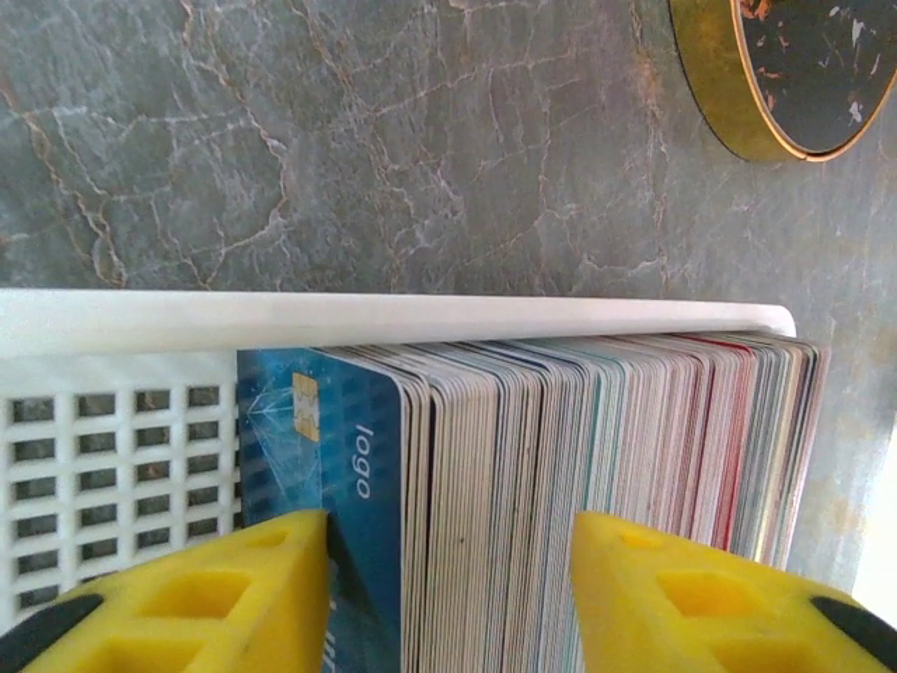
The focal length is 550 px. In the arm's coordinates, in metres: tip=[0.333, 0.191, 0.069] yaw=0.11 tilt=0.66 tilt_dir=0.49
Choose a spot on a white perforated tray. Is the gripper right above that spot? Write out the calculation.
White perforated tray: at (126, 449)
Going straight down, the gripper lands at: (456, 538)
Offset right in the image ≈ -0.043 m
Offset up in the image ≈ 0.008 m
Image right, in the arm's axes = (cos(yaw), sin(yaw)) = (cos(0.11), sin(0.11)) = (0.994, 0.110)
Image up, in the arm's axes = (-sin(yaw), cos(yaw)) = (-0.110, 0.994)
Move = offset right * image right + offset up * image up = -0.043 * (0.994, 0.110) + 0.008 * (-0.110, 0.994) = (-0.044, 0.003) m
Target = tip + move = (0.333, 0.191) + (-0.044, 0.003) = (0.289, 0.194) m
Distance to move = sqrt((-0.044)^2 + 0.003^2) = 0.044 m
Lined up (within 0.02 m)? 0.044 >= 0.02, so no
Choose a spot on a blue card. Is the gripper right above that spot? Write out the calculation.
Blue card: at (316, 421)
Going straight down, the gripper lands at: (456, 538)
Offset right in the image ≈ -0.017 m
Offset up in the image ≈ 0.019 m
Image right, in the arm's axes = (cos(yaw), sin(yaw)) = (cos(0.11), sin(0.11)) = (0.994, 0.110)
Image up, in the arm's axes = (-sin(yaw), cos(yaw)) = (-0.110, 0.994)
Move = offset right * image right + offset up * image up = -0.017 * (0.994, 0.110) + 0.019 * (-0.110, 0.994) = (-0.019, 0.017) m
Target = tip + move = (0.333, 0.191) + (-0.019, 0.017) = (0.314, 0.208) m
Distance to move = sqrt((-0.019)^2 + 0.017^2) = 0.025 m
Lined up (within 0.02 m)? 0.025 >= 0.02, so no
